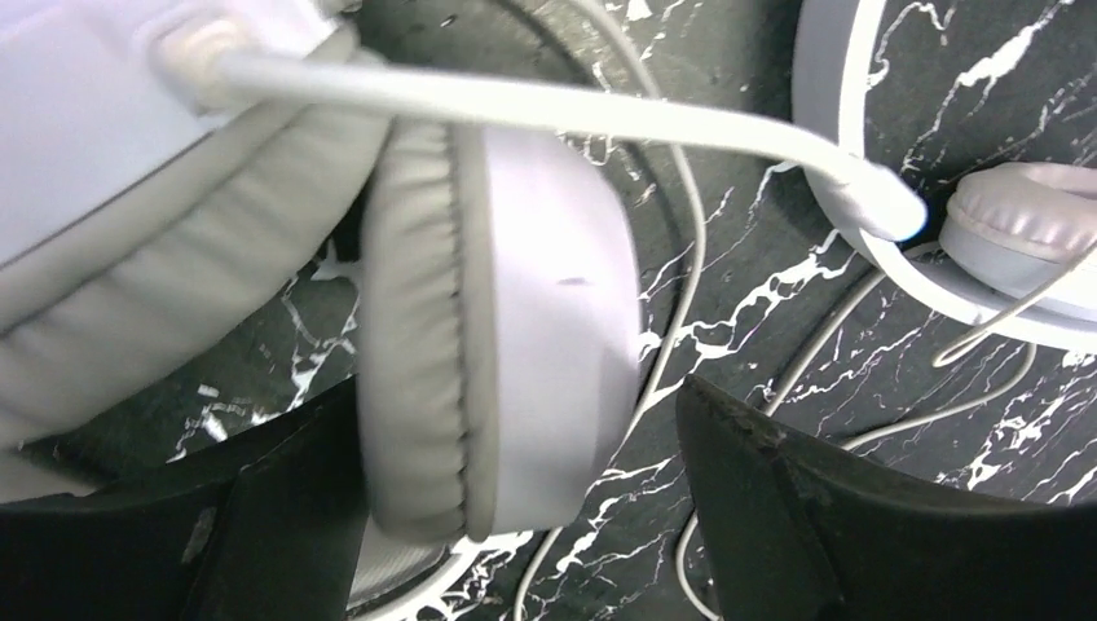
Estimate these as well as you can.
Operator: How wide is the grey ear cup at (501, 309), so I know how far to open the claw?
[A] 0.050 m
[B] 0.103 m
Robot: [A]
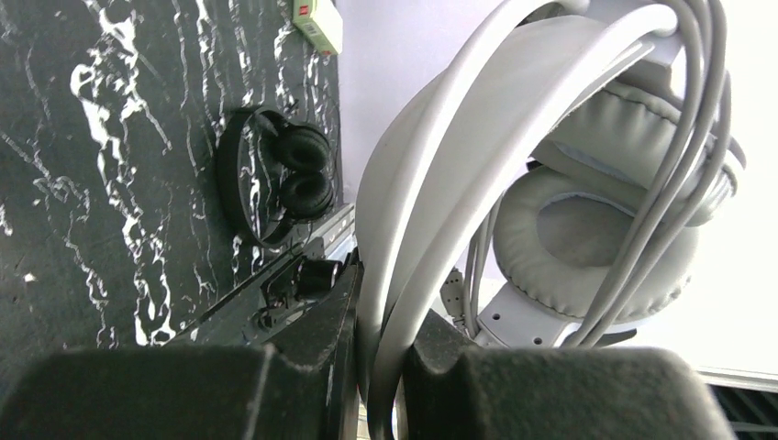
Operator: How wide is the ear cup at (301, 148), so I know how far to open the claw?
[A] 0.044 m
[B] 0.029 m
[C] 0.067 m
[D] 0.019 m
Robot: [C]
